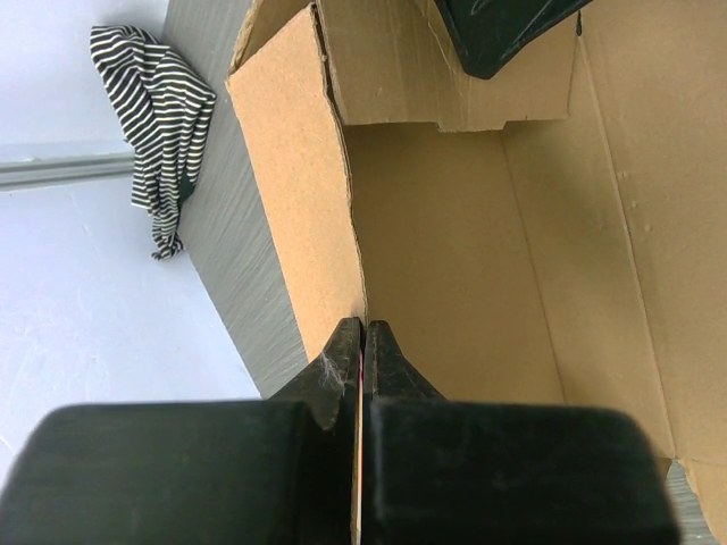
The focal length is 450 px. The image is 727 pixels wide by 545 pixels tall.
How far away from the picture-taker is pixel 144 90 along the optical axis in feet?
1.832

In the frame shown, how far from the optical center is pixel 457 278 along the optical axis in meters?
0.241

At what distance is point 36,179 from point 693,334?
819mm

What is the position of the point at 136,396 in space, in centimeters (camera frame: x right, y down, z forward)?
(-31.4, 16.9, 61.0)

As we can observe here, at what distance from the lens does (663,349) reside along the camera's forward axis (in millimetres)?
250

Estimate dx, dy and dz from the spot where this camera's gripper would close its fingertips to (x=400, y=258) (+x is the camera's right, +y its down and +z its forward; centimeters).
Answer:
(2.0, -2.5, 6.7)

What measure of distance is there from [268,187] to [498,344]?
0.163 metres

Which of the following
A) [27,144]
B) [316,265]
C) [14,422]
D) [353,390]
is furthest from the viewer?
[27,144]

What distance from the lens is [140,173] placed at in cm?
61.3

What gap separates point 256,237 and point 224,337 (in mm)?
243

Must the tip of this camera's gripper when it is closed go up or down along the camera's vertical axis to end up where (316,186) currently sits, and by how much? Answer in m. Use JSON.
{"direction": "up", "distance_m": 0.046}

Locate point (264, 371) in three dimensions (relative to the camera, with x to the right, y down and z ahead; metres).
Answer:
(-0.138, 0.134, 0.614)

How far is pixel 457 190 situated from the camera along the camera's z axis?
248 mm

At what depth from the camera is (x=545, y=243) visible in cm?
28.0

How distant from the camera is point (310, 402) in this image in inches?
3.14

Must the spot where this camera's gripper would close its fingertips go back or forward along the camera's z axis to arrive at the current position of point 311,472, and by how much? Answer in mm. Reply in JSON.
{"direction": "back", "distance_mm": 104}

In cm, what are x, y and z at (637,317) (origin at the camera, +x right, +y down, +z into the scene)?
(15.8, 2.5, 25.5)

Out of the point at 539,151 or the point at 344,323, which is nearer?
the point at 344,323

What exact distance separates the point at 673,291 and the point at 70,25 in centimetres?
66.2

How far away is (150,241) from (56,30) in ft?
1.036

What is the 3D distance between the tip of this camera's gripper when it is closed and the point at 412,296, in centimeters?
7.4

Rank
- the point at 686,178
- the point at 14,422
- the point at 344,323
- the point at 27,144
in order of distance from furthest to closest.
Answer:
the point at 27,144 → the point at 14,422 → the point at 686,178 → the point at 344,323

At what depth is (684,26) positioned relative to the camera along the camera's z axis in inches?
8.14

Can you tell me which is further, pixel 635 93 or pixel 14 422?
pixel 14 422

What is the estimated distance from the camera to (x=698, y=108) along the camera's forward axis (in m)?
0.210

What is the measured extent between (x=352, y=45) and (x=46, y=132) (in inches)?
27.20

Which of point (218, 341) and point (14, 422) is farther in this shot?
point (218, 341)
